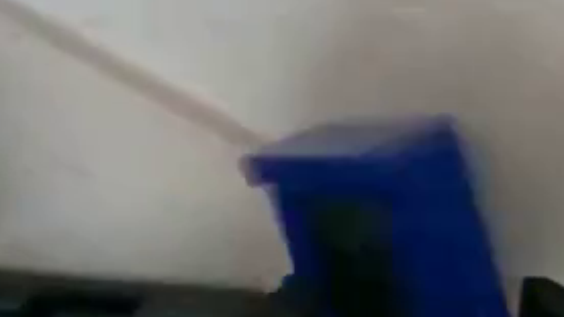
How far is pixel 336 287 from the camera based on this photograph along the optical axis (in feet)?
0.331

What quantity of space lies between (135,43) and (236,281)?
4.5 cm

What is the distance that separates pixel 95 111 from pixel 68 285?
34mm

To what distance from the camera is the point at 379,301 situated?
0.097 m

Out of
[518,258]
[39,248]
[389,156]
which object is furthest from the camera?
[39,248]

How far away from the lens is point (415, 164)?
0.087m

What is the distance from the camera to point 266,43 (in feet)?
0.359

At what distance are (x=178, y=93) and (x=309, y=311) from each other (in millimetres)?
45

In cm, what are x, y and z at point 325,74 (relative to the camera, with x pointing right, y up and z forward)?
(0.7, 1.3, 10.8)

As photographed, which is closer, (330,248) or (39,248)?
(330,248)

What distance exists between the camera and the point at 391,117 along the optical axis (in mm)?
107

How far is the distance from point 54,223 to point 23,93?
0.079 ft

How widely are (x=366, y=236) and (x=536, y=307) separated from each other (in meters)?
0.027

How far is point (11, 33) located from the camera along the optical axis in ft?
0.393

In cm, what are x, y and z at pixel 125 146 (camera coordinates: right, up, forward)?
(-2.7, 0.2, 12.0)

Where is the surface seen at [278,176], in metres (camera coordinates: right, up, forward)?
(0.000, -0.003, 0.097)

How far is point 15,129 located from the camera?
0.124 meters

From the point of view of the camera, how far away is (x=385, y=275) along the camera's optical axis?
0.094 meters

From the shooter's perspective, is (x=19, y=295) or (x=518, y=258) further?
(x=19, y=295)

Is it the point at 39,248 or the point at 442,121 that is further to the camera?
the point at 39,248

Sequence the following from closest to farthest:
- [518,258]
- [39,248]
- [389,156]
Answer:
1. [389,156]
2. [518,258]
3. [39,248]

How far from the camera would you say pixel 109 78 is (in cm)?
11.7
